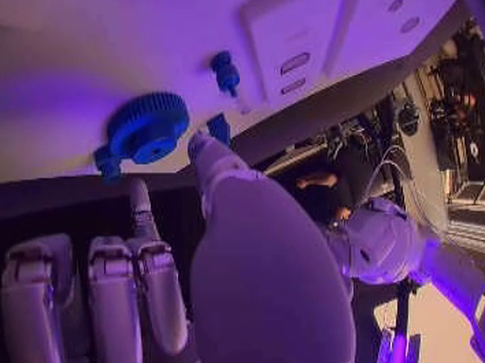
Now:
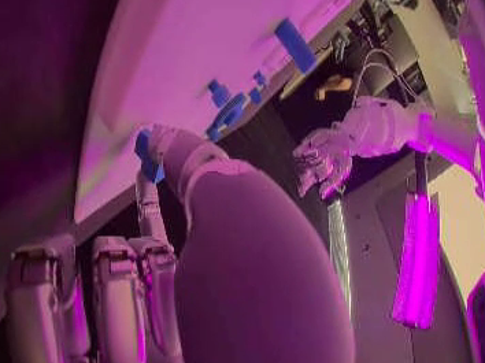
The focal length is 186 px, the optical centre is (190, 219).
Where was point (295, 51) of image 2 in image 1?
moved
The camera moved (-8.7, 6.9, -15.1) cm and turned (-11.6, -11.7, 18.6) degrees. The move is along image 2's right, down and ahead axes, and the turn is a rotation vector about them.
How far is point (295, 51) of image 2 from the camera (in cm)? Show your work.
In image 1: it moved, so can't triangulate
Depth ≈ 10.5 cm
